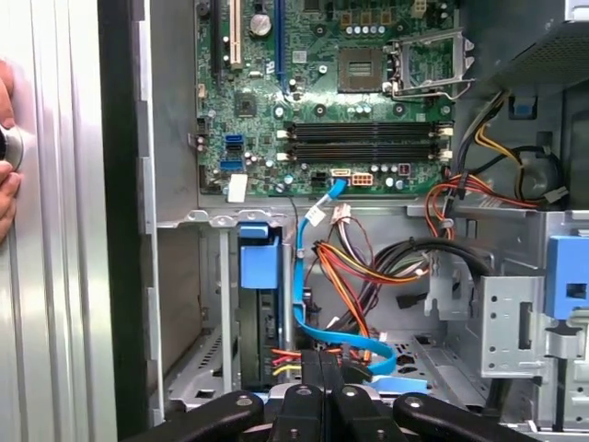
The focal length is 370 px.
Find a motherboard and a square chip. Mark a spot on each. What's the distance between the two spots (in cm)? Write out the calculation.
Motherboard: pixel (316, 87), depth ≈ 34.7 cm
Square chip: pixel (359, 64), depth ≈ 34.3 cm
Difference across the image ≈ 4.6 cm
Depth difference = 34.7 − 34.3 = 0.4 cm
Distance = √(difference across the image² + depth difference²) = √(4.6² + 0.4²) = 4.6 cm
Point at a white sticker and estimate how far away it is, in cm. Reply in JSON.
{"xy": [316, 215], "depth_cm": 30.4}
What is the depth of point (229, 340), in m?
0.227
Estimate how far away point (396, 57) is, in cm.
33.6
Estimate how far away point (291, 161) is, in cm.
35.0
